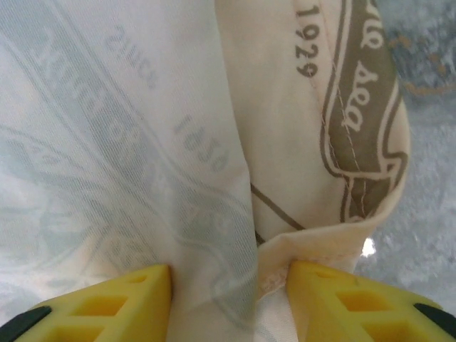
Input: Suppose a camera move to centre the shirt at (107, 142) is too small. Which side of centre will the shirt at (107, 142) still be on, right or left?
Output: left
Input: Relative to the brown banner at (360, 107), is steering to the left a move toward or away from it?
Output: away from
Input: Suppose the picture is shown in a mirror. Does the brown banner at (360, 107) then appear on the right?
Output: no
